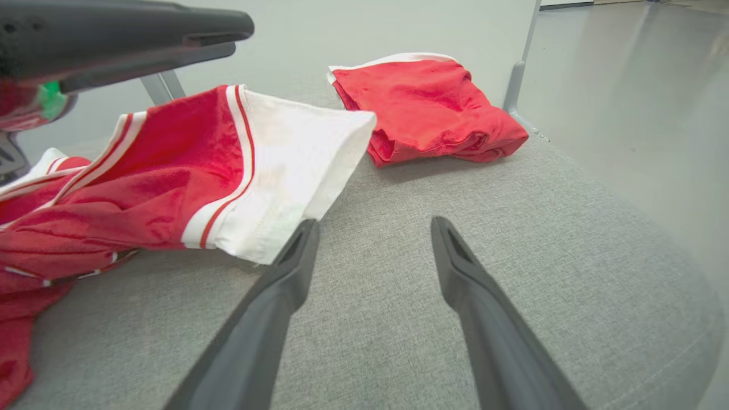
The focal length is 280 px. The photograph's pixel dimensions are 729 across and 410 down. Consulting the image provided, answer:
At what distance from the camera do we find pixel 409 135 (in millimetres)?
237

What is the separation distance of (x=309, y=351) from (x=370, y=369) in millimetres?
36

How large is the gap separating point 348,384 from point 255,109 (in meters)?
0.204

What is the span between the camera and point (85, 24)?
0.283 feet

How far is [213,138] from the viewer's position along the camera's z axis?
0.230m

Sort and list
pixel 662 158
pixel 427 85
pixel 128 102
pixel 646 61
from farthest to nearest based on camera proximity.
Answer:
1. pixel 646 61
2. pixel 662 158
3. pixel 128 102
4. pixel 427 85

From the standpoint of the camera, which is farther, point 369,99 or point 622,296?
point 369,99

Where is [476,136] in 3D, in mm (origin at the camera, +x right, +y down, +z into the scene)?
(94, -57, 233)

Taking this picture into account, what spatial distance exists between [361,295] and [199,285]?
10.9 cm

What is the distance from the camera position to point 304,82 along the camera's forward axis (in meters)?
0.730

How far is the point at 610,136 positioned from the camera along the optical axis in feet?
3.615

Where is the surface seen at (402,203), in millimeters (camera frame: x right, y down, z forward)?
(32, -2, 232)

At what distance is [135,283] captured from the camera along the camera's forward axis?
189 millimetres

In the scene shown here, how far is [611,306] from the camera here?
0.171 m

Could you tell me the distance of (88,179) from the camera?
0.672ft

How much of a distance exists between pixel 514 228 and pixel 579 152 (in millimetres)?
1066

